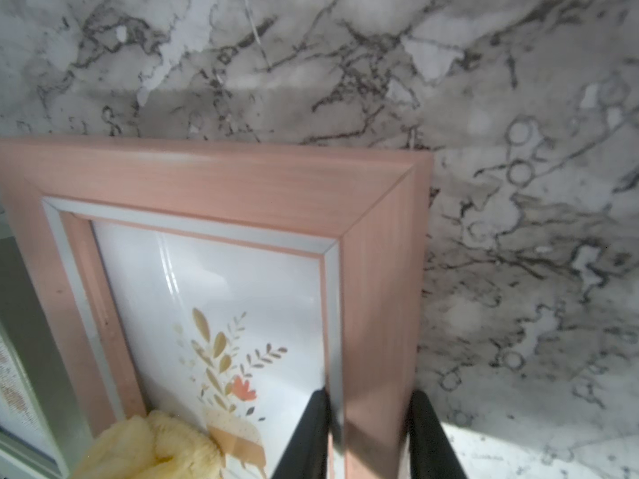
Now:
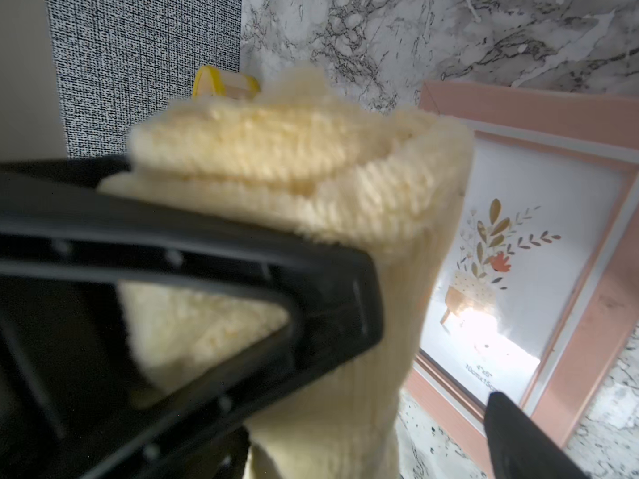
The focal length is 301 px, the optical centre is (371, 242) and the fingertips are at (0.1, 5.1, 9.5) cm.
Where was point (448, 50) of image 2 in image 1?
[24, 44]
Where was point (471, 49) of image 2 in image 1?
[55, 41]
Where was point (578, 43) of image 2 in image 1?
[189, 19]
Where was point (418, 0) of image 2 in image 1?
out of view
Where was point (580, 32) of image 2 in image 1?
out of view
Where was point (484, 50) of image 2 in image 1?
[72, 40]
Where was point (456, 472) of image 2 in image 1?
out of view
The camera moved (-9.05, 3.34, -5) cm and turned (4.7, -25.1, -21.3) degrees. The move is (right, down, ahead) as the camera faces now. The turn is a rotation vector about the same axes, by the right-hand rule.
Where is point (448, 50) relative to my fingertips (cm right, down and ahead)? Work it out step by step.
In image 1: (24, 44)
Lens distortion: small
Corrected for the turn = (24, 44) rotated by (-4.7, 25.1, 21.3) degrees = (301, 61)
Shift in x = 301 - 448 = -147 px
Pixels from centre = 301 - 371 = -70 px
Depth = (focal length * move right - pixels from centre * move ahead) / shift = (301 * (-9.05) - (-70) * (-5)) / (-147) = (-2724.05 - 350) / (-147) = -3074.05 / (-147) = 20.9 cm
Right of the camera ~ 5.4 cm
Down from the camera ~ -12.5 cm
From the fingertips = (right, down, depth) - fingertips = (5.4, -12.5, 20.9) - (0.1, 5.1, 9.5) = (5.3, -17.6, 11.4) cm
Between the fingers? no
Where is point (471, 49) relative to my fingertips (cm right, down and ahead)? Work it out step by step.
In image 1: (55, 41)
Lens distortion: small
Corrected for the turn = (55, 41) rotated by (-4.7, 25.1, 21.3) degrees = (318, 61)
Shift in x = 318 - 471 = -153 px
Pixels from centre = 318 - 371 = -53 px
Depth = (focal length * move right - pixels from centre * move ahead) / shift = (301 * (-9.05) - (-53) * (-5)) / (-153) = (-2724.05 - 265) / (-153) = -2989.05 / (-153) = 19.5 cm
Right of the camera ~ 6.5 cm
Down from the camera ~ -11.7 cm
From the fingertips = (right, down, depth) - fingertips = (6.5, -11.7, 19.5) - (0.1, 5.1, 9.5) = (6.4, -16.8, 10.0) cm
Between the fingers? no
